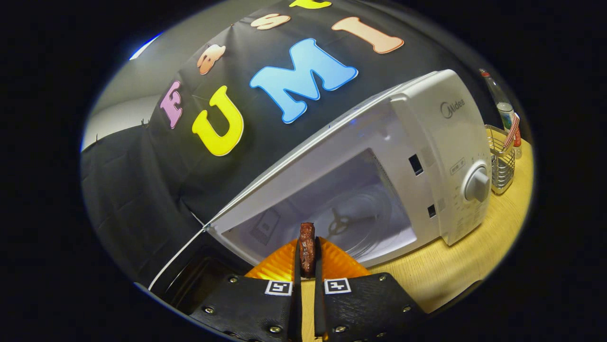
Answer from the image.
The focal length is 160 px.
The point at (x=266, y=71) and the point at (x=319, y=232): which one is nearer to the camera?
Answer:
The closer one is the point at (x=319, y=232).
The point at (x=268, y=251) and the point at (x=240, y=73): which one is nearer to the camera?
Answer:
The closer one is the point at (x=268, y=251).
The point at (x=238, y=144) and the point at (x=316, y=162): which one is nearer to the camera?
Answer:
The closer one is the point at (x=316, y=162).
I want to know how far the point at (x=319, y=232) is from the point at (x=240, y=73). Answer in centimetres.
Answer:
approx 75.0 centimetres
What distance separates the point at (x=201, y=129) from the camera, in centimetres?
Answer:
The camera is 61.1 centimetres from the point at (x=201, y=129).
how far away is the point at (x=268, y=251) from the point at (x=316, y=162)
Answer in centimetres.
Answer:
They're about 24.9 centimetres apart.
